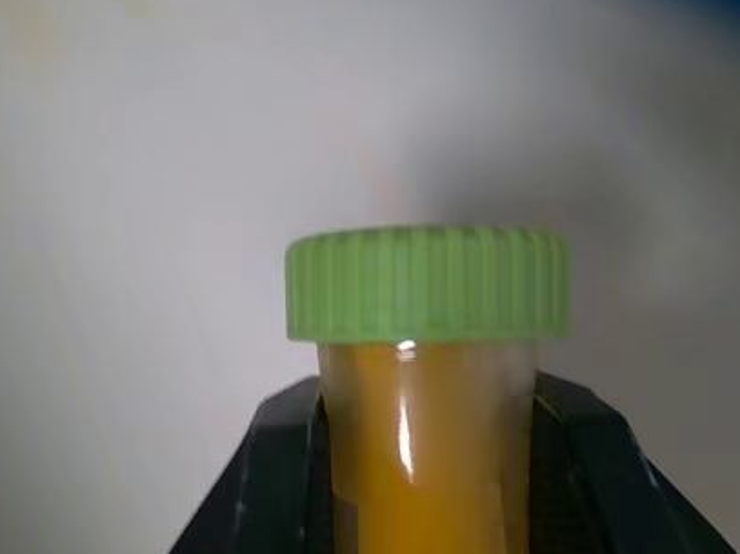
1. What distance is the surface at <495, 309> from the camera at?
3.0 inches
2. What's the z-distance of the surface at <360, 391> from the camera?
3.2 inches
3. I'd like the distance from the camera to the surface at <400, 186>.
5.7 inches
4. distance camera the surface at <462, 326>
3.0 inches
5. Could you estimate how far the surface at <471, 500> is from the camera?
3.1 inches
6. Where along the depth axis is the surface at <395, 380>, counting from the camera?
3.1 inches
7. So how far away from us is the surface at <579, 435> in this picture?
2.9 inches
